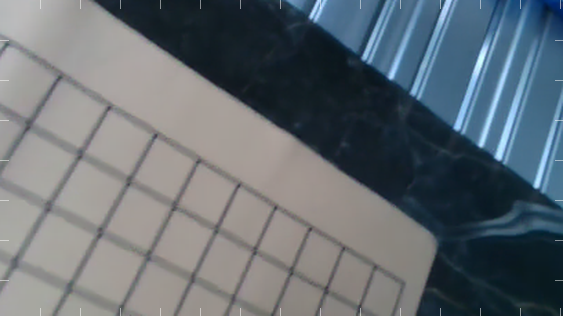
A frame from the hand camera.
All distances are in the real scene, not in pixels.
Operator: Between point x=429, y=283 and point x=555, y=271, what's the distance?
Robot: The segment joining point x=429, y=283 and point x=555, y=271 has a length of 112mm.
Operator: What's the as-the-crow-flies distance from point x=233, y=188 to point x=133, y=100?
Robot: The direct distance between point x=233, y=188 and point x=133, y=100 works out to 60mm.
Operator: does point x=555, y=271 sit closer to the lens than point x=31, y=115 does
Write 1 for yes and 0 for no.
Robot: 0
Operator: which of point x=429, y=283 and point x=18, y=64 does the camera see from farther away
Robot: Seen from the camera, of point x=429, y=283 and point x=18, y=64 the further one is point x=429, y=283.
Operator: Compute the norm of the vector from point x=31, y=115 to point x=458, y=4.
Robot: The 3D distance between point x=31, y=115 and point x=458, y=4 comes to 259mm.
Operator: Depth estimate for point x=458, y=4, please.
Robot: The range from the camera to point x=458, y=4 is 384mm.
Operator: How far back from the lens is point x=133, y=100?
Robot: The scene depth at point x=133, y=100 is 273mm.
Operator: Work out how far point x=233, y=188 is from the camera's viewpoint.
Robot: In camera coordinates, point x=233, y=188 has a depth of 292mm.
